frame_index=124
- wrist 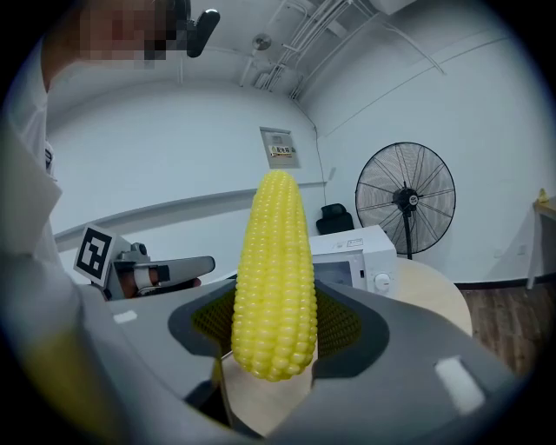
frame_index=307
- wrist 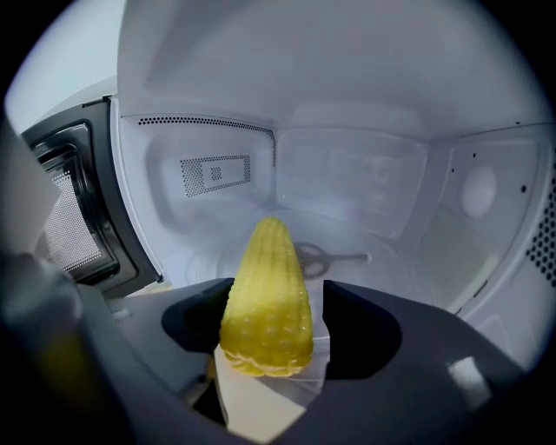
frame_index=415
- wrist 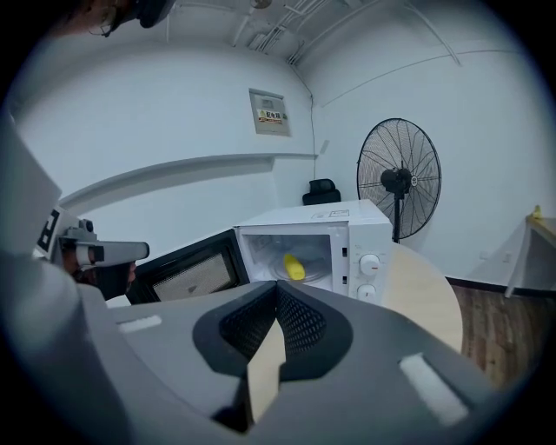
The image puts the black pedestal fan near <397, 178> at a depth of 66.1 centimeters.
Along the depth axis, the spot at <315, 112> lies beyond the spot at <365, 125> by 35.7 centimeters.
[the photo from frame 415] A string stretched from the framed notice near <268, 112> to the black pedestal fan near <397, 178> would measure 134.1 centimeters.
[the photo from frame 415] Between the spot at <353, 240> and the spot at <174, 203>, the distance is 122.7 centimeters.
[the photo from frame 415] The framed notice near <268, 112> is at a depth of 117.4 centimeters.
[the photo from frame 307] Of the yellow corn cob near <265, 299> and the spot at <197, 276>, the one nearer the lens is the yellow corn cob near <265, 299>.
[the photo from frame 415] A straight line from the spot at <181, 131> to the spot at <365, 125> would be 170.6 centimeters long.
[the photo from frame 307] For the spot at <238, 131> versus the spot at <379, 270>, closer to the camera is the spot at <379, 270>.
